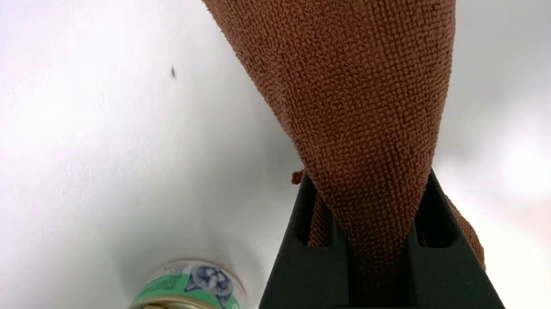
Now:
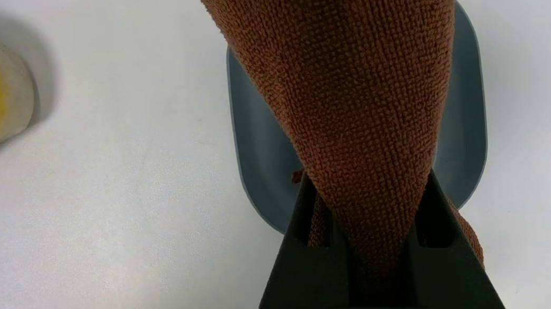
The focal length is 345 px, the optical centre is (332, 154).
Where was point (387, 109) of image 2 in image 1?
on the gripper
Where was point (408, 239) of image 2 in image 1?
on the gripper
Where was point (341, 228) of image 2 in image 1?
on the gripper
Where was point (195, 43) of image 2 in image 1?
out of view
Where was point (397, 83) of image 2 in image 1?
on the gripper
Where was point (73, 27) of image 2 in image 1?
out of view
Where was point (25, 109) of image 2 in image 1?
out of view
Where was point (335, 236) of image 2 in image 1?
on the gripper
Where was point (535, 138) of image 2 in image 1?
out of view
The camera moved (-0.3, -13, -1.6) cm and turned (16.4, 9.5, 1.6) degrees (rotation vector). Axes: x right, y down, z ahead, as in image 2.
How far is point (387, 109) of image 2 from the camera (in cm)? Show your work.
Match in image 1: it moves with the camera, so can't triangulate
Estimated depth ≈ 6.7 cm
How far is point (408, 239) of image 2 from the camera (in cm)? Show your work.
Match in image 1: it moves with the camera, so can't triangulate
Estimated depth ≈ 7.7 cm
